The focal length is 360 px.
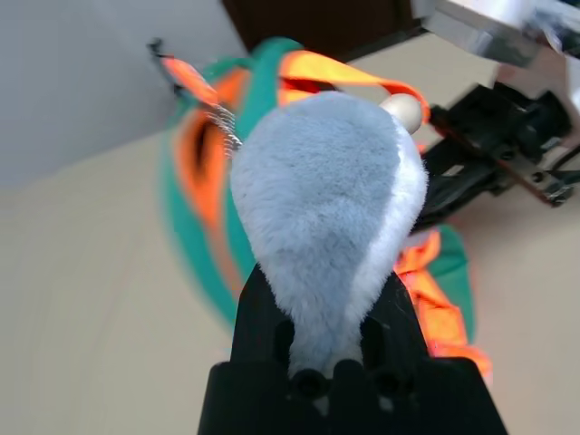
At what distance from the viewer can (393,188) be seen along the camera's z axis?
0.309ft

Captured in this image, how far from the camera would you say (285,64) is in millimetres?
177

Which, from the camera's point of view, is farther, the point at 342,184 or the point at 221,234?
the point at 221,234

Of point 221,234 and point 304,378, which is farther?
point 221,234

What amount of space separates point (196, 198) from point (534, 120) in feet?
0.560

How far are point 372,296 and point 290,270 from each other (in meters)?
0.021

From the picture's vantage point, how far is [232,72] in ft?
0.591

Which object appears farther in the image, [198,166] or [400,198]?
[198,166]

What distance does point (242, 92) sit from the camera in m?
0.163

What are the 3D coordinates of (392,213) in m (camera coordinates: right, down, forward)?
(0.026, -0.002, 0.093)

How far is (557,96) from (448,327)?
0.147 m

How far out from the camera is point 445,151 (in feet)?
0.716

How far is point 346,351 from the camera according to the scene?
81 mm

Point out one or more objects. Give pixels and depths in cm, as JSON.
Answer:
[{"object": "plush fish toy", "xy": [327, 208], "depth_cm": 9.2}]

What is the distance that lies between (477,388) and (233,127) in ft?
0.425

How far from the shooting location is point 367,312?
0.084 metres

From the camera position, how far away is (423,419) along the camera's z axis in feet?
0.191

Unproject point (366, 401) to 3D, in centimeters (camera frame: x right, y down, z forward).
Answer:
(1.3, 3.1, 6.0)
